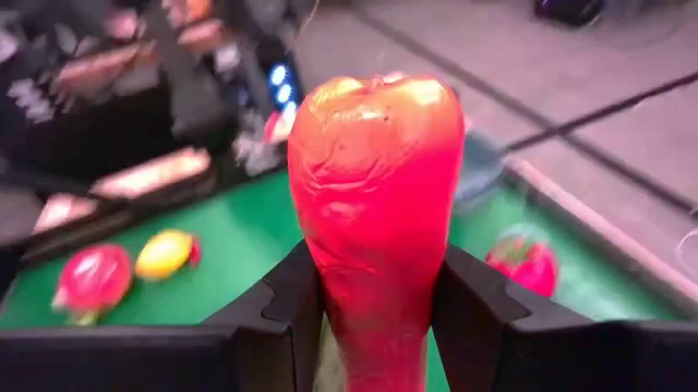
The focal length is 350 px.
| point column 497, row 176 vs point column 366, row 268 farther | point column 497, row 176 |
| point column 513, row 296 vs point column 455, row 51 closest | point column 513, row 296 |
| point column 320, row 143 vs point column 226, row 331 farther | point column 320, row 143 |
